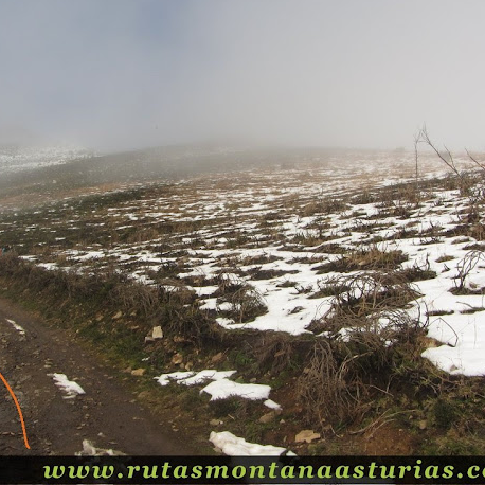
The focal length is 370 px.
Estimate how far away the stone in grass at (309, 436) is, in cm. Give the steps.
Edge pixels: (295, 436), (321, 436)
Real size ≈ 32.4 cm
Apparent size = 321 - 295 = 26 px
Distance from the camera = focal length * real size / apparent size = 370 * 32.4 / 26 = 461.1 cm
